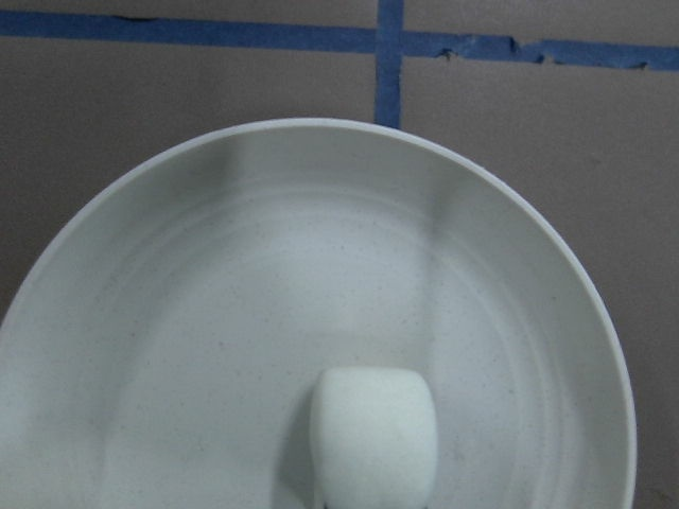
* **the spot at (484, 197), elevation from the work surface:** 19 millimetres
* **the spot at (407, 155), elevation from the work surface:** 22 millimetres
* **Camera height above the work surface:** 182 millimetres
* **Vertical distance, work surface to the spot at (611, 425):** 19 millimetres
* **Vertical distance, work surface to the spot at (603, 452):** 17 millimetres
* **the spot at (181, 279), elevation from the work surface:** 0 millimetres
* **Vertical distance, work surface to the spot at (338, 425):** 27 millimetres
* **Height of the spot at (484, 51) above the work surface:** 0 millimetres
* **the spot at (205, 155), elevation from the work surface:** 23 millimetres
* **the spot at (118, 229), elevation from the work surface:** 17 millimetres
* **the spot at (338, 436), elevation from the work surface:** 27 millimetres
